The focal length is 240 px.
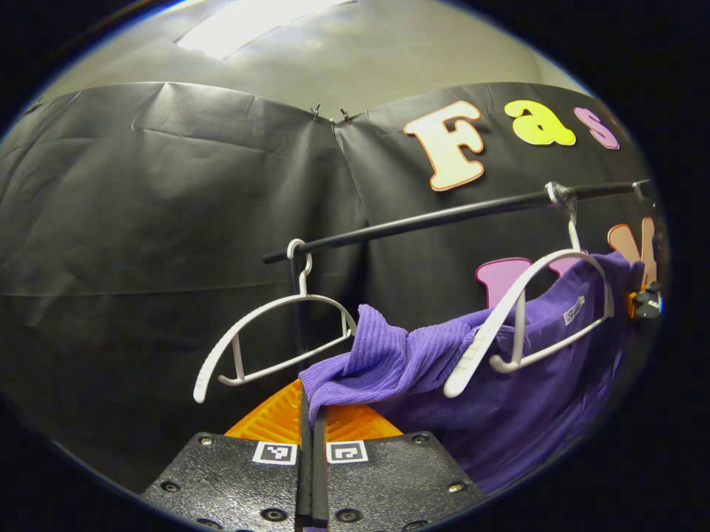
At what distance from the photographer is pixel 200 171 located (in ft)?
1.182

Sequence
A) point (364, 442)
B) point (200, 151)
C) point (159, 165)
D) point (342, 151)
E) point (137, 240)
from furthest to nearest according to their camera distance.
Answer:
point (342, 151) → point (200, 151) → point (159, 165) → point (137, 240) → point (364, 442)

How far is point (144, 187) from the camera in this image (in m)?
0.265

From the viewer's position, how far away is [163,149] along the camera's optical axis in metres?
0.296

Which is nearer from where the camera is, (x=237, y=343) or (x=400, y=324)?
(x=237, y=343)

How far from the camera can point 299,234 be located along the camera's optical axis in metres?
0.517

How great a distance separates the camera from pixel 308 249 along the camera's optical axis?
317mm

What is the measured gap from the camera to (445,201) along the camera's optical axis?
0.603 m

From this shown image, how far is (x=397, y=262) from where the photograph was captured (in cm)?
64.5

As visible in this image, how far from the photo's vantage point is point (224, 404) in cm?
29.7

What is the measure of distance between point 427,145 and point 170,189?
0.694 m

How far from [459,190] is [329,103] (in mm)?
771

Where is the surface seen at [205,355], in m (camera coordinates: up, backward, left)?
(-0.166, -0.301, 0.234)

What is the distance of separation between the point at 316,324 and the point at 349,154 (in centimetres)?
68.6

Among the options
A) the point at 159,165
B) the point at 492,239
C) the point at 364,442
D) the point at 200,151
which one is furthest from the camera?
the point at 492,239

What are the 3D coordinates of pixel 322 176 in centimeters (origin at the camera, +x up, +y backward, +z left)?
(30.1, -64.6, 8.8)

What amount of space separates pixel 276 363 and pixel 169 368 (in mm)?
197

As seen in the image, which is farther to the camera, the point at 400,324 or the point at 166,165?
the point at 400,324

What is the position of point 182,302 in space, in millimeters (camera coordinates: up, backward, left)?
(-65, -291, 265)

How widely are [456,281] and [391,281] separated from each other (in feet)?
0.590

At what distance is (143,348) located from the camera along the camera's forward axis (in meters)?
0.224

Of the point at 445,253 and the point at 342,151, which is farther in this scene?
the point at 342,151

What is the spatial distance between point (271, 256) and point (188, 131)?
1.316 ft
